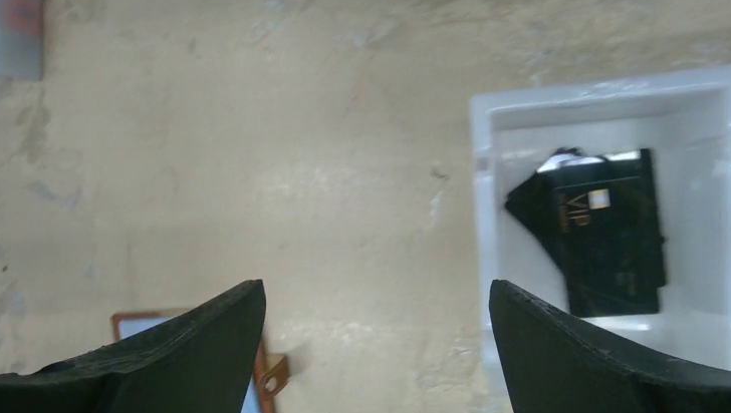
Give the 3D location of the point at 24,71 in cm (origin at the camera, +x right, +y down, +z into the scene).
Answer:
(-30.6, -12.1, 40.1)

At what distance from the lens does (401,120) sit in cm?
30.9

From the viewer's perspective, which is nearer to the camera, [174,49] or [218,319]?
[218,319]

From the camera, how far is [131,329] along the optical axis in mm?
401

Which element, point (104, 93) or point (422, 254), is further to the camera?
point (104, 93)

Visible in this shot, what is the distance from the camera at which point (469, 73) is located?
11.46 inches

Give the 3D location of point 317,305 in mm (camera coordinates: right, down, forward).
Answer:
(-37, 77, 340)

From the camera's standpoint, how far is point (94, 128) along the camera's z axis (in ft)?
1.314

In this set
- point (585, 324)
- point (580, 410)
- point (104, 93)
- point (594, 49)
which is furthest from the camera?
point (104, 93)

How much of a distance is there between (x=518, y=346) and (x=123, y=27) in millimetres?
413

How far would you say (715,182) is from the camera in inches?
7.57

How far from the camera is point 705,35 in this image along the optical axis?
0.807ft

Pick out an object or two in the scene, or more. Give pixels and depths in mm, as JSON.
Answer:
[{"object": "white plastic compartment tray", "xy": [484, 171], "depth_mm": 216}]

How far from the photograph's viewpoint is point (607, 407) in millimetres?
67

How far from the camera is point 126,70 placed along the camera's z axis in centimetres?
38.4

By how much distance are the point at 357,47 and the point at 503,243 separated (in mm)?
172

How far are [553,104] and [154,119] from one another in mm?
320

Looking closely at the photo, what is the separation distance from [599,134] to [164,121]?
0.336m
